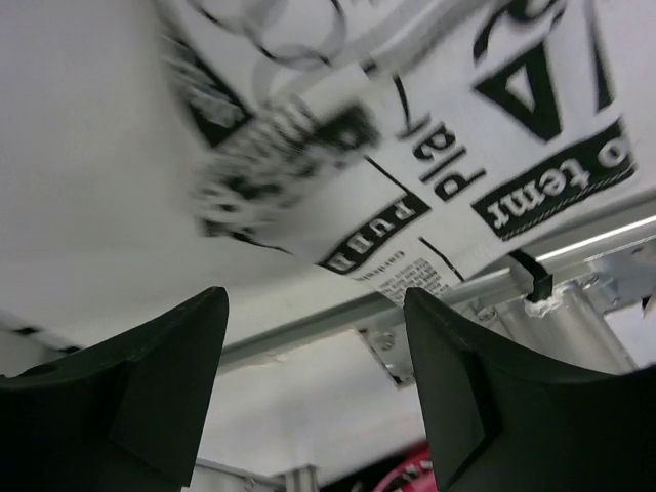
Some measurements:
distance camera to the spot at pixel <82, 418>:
6.4 cm
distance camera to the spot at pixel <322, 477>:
50.9 cm
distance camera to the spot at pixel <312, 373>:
27.7 cm
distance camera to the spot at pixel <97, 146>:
12.8 cm
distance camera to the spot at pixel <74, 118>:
12.0 cm
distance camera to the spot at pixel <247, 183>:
15.0 cm
